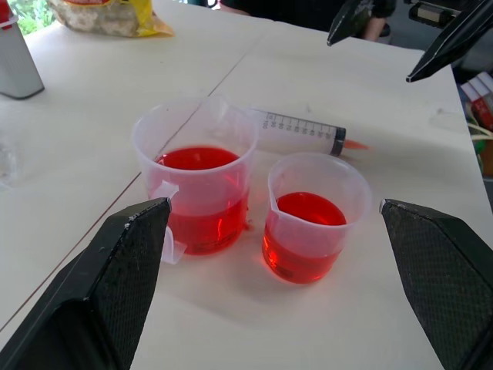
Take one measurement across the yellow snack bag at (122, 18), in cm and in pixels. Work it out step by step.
Physical size: about 16.8 cm
Endpoints: (58, 18), (158, 18)
Apparent size = 158 - 58 = 100 px
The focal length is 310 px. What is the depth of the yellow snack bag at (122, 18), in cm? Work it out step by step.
Depth = focal length * physical size / apparent size = 310 * 16.8 / 100 = 52.1 cm
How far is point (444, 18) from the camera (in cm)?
22.0
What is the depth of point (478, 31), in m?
0.180
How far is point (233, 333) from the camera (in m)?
0.224
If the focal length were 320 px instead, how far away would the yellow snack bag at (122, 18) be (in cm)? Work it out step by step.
Depth = focal length * physical size / apparent size = 320 * 16.8 / 100 = 53.8 cm
